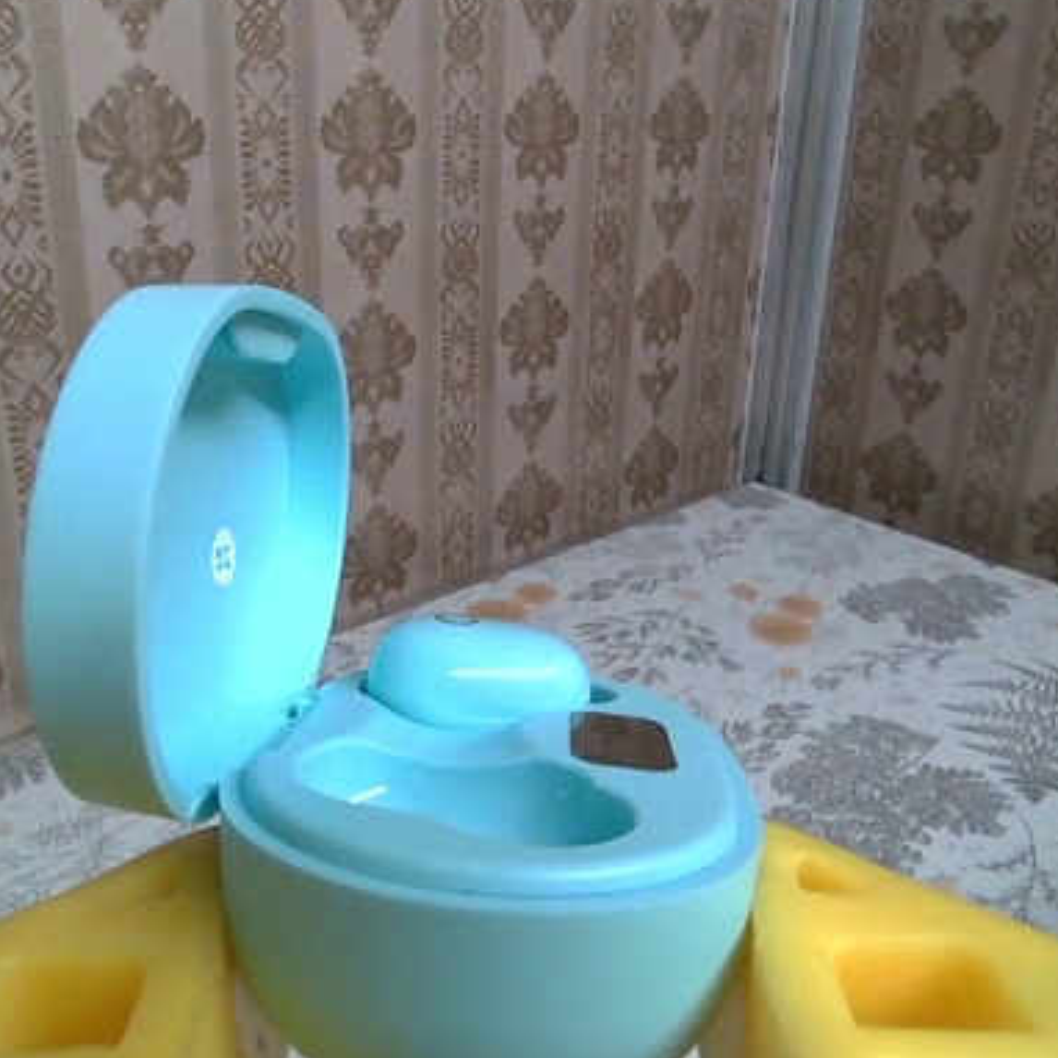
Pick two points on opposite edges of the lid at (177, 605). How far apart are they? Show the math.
Real size ≈ 3.5 cm
Edges: (155, 810), (213, 289)
Apparent size = √((213 - 155)² + (810 - 289)²) = 524 px
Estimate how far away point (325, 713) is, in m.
0.092
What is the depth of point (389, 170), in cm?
65.3
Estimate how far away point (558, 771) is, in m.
0.081
